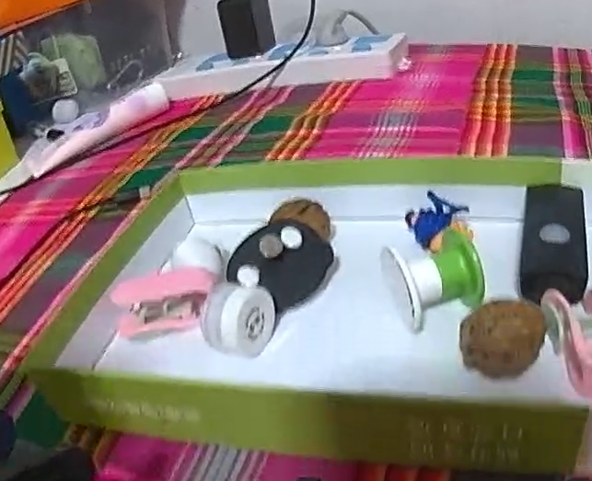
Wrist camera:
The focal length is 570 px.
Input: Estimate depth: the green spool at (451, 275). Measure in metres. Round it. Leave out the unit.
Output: 0.20
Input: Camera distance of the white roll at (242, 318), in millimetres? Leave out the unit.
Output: 213
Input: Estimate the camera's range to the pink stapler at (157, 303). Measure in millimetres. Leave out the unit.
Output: 245
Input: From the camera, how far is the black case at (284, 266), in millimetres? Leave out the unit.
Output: 243
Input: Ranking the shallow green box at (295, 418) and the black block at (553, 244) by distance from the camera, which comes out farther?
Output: black block
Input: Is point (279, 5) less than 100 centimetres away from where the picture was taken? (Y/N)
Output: Y
